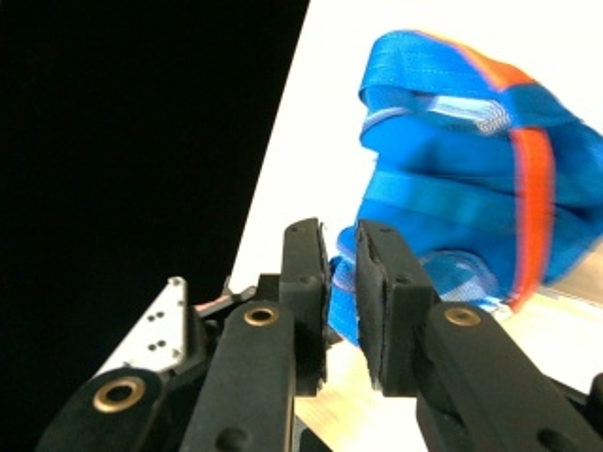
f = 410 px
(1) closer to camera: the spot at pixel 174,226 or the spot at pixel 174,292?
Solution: the spot at pixel 174,292
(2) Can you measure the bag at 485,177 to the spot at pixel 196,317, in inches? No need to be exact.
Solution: 8 inches
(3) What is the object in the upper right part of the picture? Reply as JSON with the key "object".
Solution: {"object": "blue item with an orange strap or band"}
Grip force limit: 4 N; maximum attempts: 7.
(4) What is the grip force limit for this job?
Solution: The grip force limit is 4 N.
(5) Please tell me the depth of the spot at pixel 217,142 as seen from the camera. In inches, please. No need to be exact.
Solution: 49 inches
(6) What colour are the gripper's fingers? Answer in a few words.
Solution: Black
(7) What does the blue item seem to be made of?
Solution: It seems to be made of fabric, with some mesh parts.
